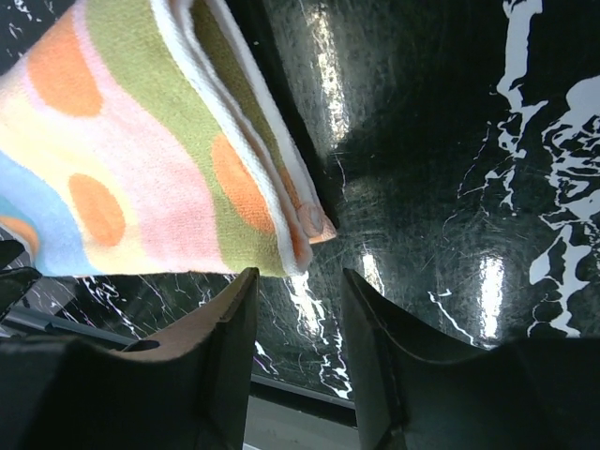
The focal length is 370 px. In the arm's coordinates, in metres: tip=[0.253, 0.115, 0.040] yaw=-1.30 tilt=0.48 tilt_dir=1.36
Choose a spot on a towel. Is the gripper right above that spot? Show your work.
Towel: at (151, 159)
Where the gripper would land: (308, 263)
Error right in the image ≈ -0.079 m
Error up in the image ≈ 0.031 m
Image right, in the arm's axes = (cos(yaw), sin(yaw)) = (cos(-1.30), sin(-1.30)) = (0.267, -0.964)
Image up, in the arm's axes = (-sin(yaw), cos(yaw)) = (0.964, 0.267)
Move = error right × image right + error up × image up = -0.079 × (0.267, -0.964) + 0.031 × (0.964, 0.267) = (0.009, 0.084) m
Goal = tip + move = (0.253, 0.115) + (0.009, 0.084) = (0.262, 0.199) m
Distance to move = √(0.009² + 0.084²) = 0.084 m
Lined up (within 0.02 m)? 0.084 ≥ 0.02, so no
